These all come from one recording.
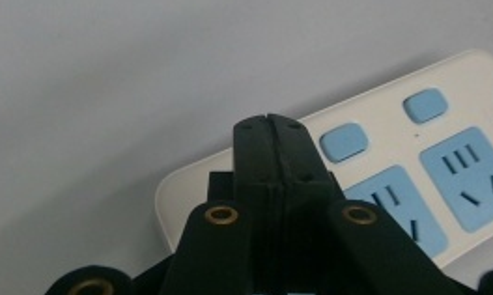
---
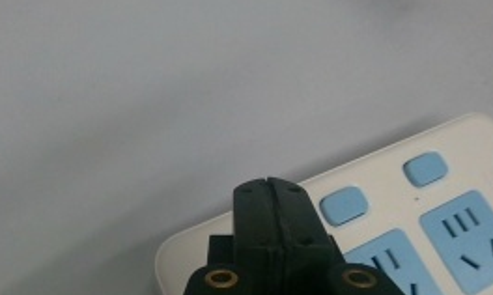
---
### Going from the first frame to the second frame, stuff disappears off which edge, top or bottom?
Bottom.

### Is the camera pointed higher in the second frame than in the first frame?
Yes.

